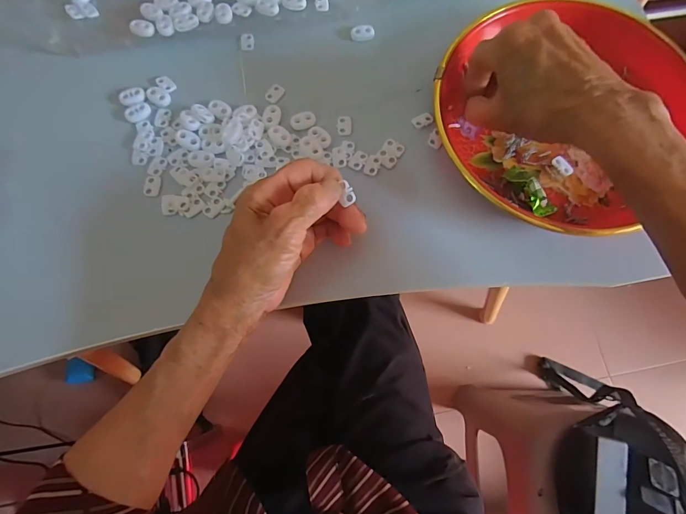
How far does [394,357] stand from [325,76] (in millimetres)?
302

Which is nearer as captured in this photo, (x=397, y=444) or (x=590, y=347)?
(x=397, y=444)

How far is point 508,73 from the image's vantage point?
0.837 ft

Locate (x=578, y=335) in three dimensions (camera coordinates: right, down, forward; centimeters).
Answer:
(63.0, 21.1, 101.3)

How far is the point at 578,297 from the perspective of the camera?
3.296 feet

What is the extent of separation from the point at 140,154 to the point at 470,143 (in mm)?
280

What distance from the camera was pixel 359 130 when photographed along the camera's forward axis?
0.33 meters

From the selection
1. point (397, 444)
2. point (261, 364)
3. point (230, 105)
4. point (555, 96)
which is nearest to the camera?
point (555, 96)

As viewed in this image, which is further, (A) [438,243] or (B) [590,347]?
(B) [590,347]

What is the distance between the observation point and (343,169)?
0.32 m

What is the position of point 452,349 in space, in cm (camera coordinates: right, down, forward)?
(28.1, 23.9, 97.4)

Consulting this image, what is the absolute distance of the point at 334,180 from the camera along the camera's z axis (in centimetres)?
26.3

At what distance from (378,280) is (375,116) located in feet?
0.48

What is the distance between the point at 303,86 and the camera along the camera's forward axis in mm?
345

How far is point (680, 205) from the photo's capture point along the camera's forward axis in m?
0.20

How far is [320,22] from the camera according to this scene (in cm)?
35.7

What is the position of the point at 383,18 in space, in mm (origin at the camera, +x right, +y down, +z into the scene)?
(39, -229, 362)

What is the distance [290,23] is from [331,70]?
0.06 metres

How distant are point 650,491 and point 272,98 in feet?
2.48

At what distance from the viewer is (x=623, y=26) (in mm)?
326

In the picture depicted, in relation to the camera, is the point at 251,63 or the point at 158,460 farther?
the point at 251,63

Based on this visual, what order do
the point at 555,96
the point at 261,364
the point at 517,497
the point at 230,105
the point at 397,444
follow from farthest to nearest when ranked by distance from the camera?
the point at 261,364
the point at 517,497
the point at 397,444
the point at 230,105
the point at 555,96
